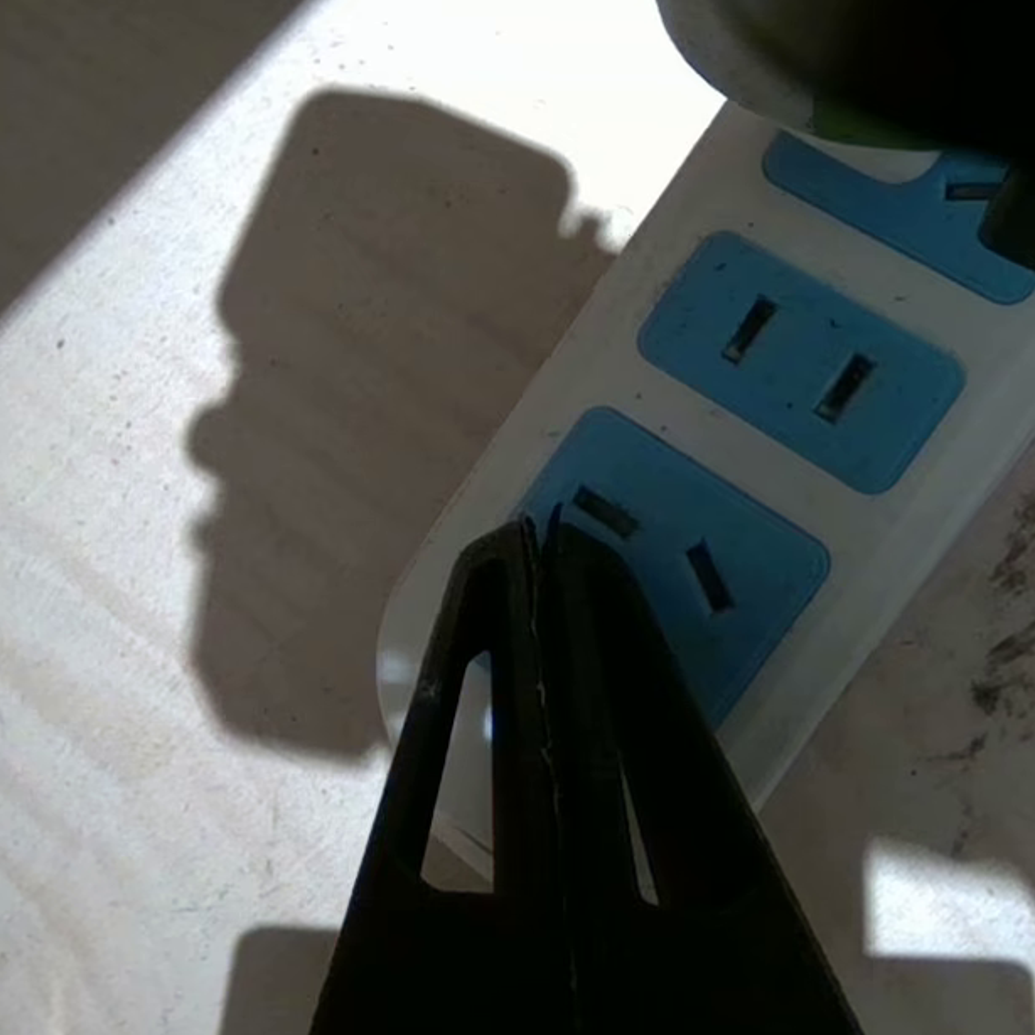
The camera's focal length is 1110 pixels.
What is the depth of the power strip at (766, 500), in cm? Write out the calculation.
Real size ≈ 5.0 cm
Edge pixels: (555, 353), (907, 599)
Size in pixels = √((907 − 555)² + (599 − 353)²) = 429 px
Depth = focal length × real size ÷ size in pixels = 1110 × 5.0 ÷ 429 = 12.9 cm
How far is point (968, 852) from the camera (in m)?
0.149
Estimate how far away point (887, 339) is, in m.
0.123
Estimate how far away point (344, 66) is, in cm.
19.0
